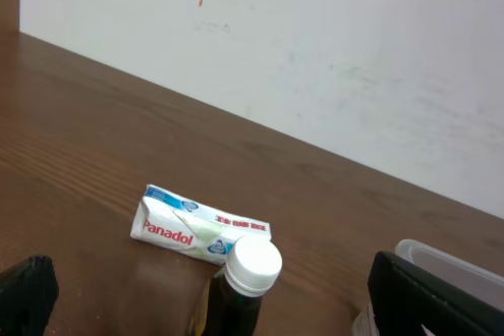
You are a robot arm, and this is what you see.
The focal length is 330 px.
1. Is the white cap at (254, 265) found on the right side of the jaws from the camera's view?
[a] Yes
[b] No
a
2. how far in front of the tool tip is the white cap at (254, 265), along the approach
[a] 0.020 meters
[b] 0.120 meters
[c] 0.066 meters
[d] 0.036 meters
c
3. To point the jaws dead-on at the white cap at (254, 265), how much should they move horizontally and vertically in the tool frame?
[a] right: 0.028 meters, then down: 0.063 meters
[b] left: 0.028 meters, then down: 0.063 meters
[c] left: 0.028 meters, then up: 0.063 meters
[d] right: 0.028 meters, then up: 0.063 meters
a
